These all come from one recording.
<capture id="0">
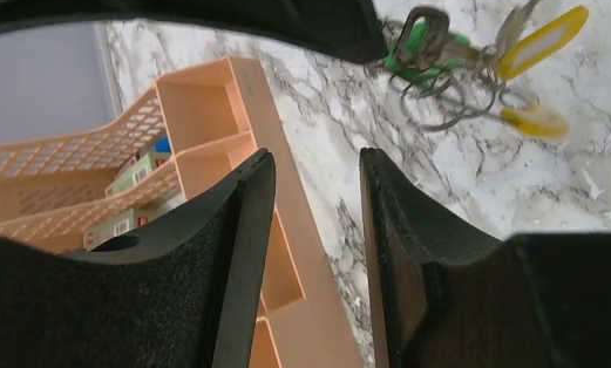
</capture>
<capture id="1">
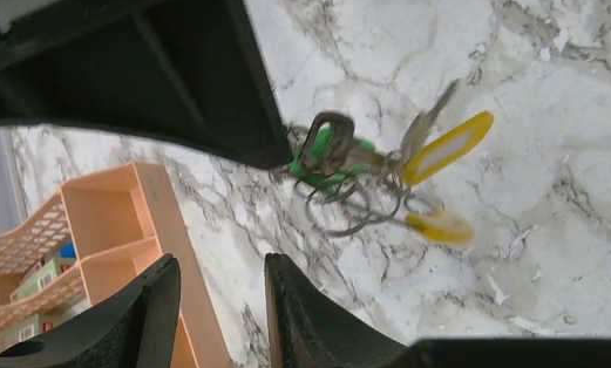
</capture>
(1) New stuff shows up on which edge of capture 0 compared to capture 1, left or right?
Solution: left
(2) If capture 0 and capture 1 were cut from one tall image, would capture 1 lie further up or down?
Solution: up
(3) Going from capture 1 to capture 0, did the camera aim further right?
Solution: no
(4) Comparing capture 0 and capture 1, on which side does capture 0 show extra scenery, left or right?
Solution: left
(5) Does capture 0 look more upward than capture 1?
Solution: no
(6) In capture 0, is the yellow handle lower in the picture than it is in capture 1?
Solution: no
